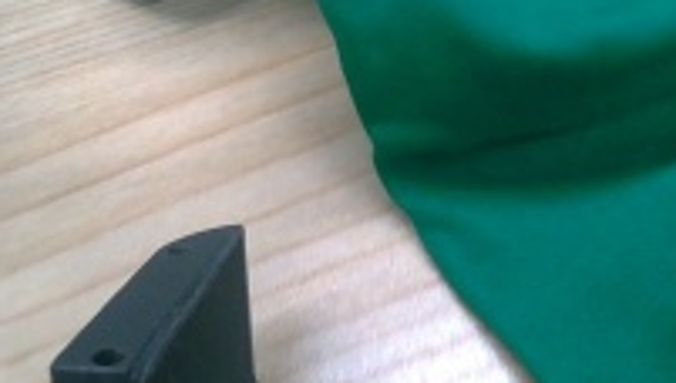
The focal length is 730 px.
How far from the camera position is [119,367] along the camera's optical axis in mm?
64

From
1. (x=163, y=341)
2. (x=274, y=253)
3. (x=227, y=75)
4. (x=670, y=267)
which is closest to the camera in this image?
(x=163, y=341)

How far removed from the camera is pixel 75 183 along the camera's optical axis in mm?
132

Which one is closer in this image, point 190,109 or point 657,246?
point 657,246

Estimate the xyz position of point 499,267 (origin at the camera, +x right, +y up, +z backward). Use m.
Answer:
(0.022, -0.010, -0.097)

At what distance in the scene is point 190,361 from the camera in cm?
7.4

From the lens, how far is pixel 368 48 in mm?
117

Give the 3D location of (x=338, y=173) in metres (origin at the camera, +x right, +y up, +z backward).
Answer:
(0.000, 0.003, -0.127)

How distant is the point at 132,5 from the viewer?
15.5cm

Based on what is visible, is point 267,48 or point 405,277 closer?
point 405,277

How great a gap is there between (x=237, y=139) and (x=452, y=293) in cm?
5.0

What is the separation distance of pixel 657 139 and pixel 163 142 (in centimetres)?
8.4

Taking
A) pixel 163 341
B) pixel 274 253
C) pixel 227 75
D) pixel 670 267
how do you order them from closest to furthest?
pixel 163 341 < pixel 670 267 < pixel 274 253 < pixel 227 75

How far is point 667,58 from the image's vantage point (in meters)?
0.108

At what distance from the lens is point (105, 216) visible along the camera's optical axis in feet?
0.419

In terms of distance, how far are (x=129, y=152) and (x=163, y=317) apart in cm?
6.8

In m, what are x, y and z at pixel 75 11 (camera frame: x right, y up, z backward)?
(-0.053, 0.037, -0.155)

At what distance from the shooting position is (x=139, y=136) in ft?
0.447

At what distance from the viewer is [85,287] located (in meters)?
0.121

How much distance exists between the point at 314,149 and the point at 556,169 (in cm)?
4.4

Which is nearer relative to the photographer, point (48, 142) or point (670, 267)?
point (670, 267)
